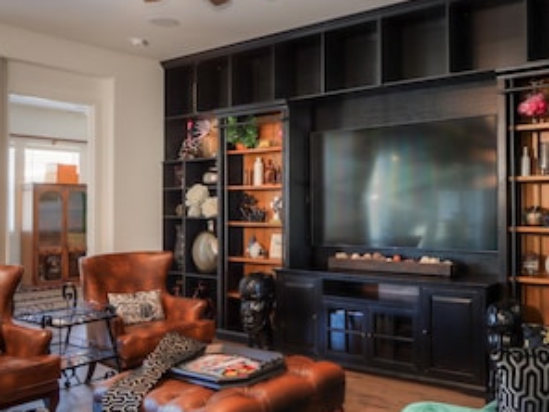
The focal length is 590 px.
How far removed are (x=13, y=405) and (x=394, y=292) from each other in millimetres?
2655

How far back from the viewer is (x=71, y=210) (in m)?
8.82

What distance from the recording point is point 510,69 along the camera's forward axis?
3889 millimetres

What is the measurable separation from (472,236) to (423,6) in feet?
5.77

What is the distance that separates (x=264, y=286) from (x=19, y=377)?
7.20 feet

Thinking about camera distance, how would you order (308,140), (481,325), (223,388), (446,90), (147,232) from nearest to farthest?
(223,388), (481,325), (446,90), (308,140), (147,232)

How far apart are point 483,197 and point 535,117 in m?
0.67

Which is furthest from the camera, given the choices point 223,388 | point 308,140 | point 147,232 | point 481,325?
point 147,232

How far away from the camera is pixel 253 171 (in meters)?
5.83

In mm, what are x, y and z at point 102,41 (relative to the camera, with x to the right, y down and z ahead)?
(-1571, -1531, 5836)

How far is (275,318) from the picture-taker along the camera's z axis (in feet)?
16.8

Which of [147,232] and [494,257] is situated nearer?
[494,257]

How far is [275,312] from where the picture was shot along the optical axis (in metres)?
5.11

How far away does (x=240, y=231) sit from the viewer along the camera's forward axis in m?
5.99

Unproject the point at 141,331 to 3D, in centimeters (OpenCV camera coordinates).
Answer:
(-88, 86, 410)

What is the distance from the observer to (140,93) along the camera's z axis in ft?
20.9

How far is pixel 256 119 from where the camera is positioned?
580 cm

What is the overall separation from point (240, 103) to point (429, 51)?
206 centimetres

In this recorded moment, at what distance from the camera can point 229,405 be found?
2.56m

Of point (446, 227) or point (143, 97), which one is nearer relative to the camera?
point (446, 227)

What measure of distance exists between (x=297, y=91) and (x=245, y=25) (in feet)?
2.70

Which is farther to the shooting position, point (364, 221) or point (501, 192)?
point (364, 221)

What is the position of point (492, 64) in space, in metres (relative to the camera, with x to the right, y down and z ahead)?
(1.66, -1.07, 4.32)
